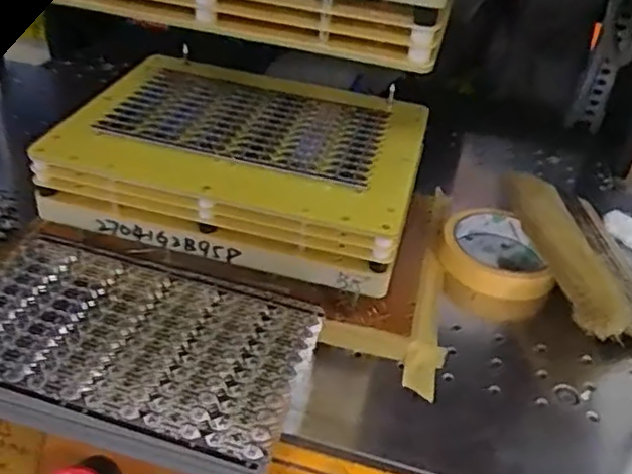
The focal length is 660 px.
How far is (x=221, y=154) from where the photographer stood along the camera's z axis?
0.442 m

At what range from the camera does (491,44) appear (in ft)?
2.766

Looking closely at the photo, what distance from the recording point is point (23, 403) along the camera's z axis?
0.339 m

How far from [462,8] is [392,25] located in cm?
35.3

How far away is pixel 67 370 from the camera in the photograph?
345mm

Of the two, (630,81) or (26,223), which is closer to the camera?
(26,223)

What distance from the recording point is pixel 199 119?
0.469 m

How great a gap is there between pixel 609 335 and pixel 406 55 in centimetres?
23.3

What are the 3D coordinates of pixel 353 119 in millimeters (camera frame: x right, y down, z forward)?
(28, -88, 496)

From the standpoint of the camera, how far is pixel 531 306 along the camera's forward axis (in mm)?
501

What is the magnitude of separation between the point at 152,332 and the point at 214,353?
0.126ft

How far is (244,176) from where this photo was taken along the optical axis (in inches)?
16.77

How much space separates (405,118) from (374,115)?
2.7cm

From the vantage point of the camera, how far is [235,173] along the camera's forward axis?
42.8cm

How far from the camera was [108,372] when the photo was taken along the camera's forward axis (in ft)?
1.135

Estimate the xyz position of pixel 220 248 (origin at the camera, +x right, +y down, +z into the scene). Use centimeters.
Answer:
(-6.2, 0.8, 42.9)

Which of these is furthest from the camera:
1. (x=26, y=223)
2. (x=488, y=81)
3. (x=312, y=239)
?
(x=488, y=81)

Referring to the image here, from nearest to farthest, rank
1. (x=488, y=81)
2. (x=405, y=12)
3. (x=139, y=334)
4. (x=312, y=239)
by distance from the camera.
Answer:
(x=405, y=12) → (x=139, y=334) → (x=312, y=239) → (x=488, y=81)

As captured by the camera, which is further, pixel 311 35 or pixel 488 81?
pixel 488 81

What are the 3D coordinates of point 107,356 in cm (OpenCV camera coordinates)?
(-11.2, 6.4, 35.3)

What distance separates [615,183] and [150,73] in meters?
0.461

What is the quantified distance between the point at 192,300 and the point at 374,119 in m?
0.203

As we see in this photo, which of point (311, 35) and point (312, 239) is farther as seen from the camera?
point (312, 239)
